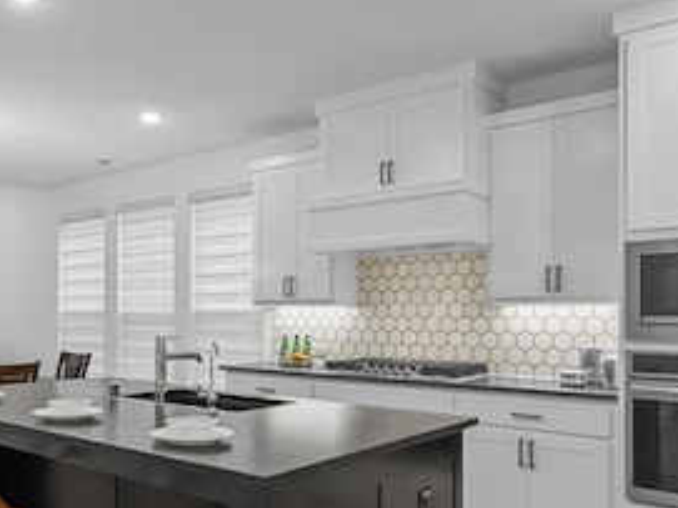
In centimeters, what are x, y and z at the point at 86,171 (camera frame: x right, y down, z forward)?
(-264, -86, 734)

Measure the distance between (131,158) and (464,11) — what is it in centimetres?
384

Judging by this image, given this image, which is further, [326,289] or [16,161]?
[16,161]

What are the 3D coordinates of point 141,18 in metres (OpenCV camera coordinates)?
(-1.05, -1.22, 3.82)

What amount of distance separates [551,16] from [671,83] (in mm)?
675

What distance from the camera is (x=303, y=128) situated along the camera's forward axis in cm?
604

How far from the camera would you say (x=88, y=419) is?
94.6 inches

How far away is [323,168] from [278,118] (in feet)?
2.68

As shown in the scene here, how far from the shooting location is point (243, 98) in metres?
5.24

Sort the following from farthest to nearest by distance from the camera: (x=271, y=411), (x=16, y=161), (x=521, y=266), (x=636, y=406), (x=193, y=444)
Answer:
(x=16, y=161) > (x=521, y=266) > (x=636, y=406) > (x=271, y=411) > (x=193, y=444)

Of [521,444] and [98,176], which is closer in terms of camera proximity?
[521,444]

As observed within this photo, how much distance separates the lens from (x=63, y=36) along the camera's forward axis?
13.0ft

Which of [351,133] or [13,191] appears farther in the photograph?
[13,191]

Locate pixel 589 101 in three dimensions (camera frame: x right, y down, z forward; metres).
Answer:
(1.29, -0.79, 4.42)

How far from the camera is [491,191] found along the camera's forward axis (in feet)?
15.5

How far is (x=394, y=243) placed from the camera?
482cm

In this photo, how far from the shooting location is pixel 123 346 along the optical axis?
7.14m

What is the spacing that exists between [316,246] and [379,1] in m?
1.82

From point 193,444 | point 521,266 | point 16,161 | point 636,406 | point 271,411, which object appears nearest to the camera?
point 193,444

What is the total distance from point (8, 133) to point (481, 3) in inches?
154

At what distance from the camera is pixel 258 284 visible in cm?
570

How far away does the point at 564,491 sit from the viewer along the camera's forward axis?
392cm

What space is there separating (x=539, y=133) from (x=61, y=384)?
3.05 meters
